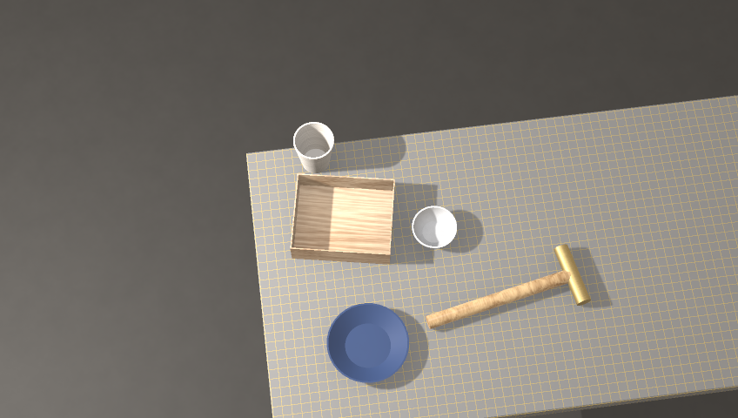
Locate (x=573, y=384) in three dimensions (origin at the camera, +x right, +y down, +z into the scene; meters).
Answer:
(0.357, 0.305, 2.206)

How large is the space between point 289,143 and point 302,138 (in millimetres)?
737

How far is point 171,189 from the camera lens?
3014mm

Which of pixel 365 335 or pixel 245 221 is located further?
pixel 245 221

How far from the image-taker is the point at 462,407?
7.191 feet

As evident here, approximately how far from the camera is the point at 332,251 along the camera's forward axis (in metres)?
2.246

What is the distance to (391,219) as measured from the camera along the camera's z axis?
2.320 metres

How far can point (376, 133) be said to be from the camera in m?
3.066

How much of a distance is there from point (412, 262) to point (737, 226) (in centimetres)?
59.8

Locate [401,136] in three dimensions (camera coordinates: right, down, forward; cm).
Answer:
(6.2, -13.7, 238.6)

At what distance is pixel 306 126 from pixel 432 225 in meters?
0.291

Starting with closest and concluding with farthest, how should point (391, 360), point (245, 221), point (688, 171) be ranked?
point (391, 360)
point (688, 171)
point (245, 221)

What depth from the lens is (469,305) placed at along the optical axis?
2.235 meters

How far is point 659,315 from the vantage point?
7.389 feet

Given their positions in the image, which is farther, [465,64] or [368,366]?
[465,64]

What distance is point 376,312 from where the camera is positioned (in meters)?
2.241

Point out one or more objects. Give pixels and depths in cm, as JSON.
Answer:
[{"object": "hammer", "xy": [519, 292], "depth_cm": 224.3}, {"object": "cup", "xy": [314, 146], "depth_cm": 236.7}]

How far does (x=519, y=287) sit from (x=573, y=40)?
3.600ft
